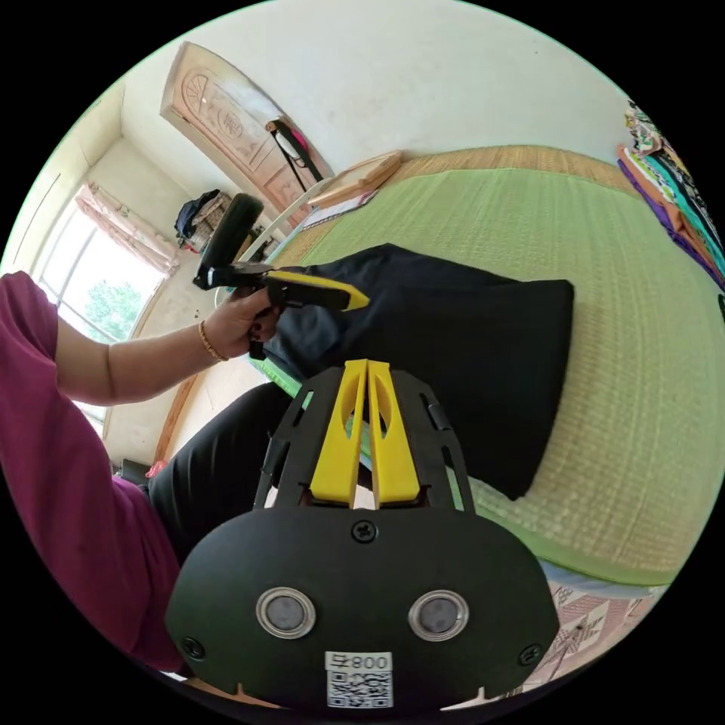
> Find the depth of pixel [554, 329]. Roughly is fine. Answer in a sentence.
The distance between the lens and pixel [554, 329] is 8 in.
> How far would I have to move to get from pixel [513, 433] to pixel [554, 329] in a straight line? Roughly is fine. Answer in a sentence.
The Euclidean distance from pixel [513, 433] to pixel [554, 329] measures 5 in.
> I need the actual distance from pixel [175, 393] to pixel [237, 419], not the on-screen one. Roughly is fine. Answer in a sentence.
Going straight from pixel [175, 393] to pixel [237, 419] covers 135 in.
